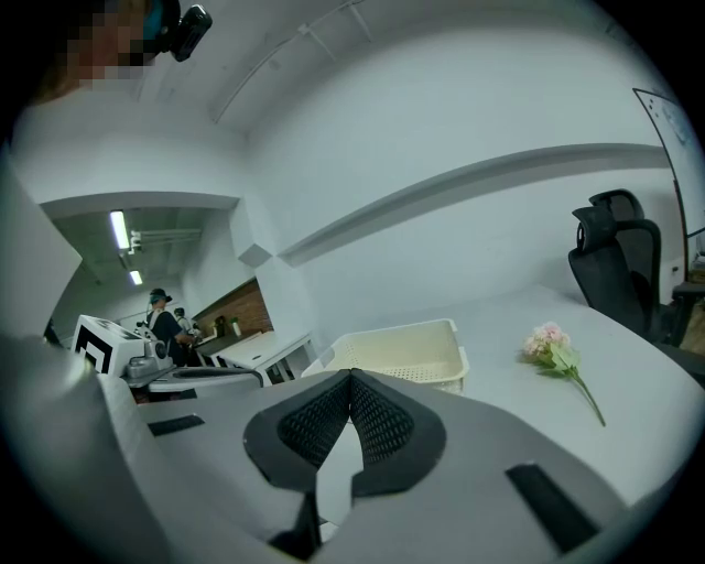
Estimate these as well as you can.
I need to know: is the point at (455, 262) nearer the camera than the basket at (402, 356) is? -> no
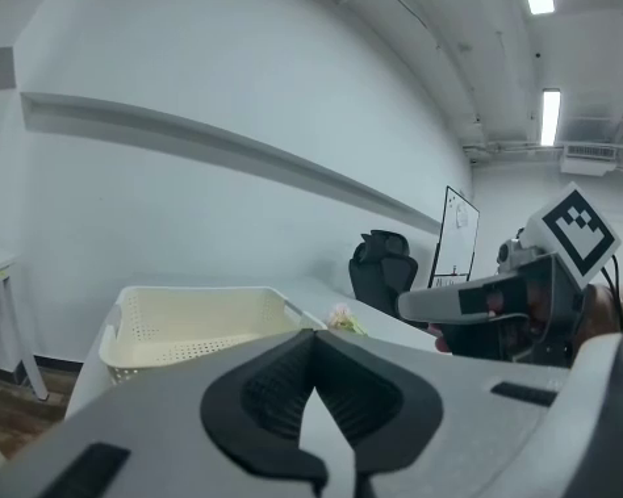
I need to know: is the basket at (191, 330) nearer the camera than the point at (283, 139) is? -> yes
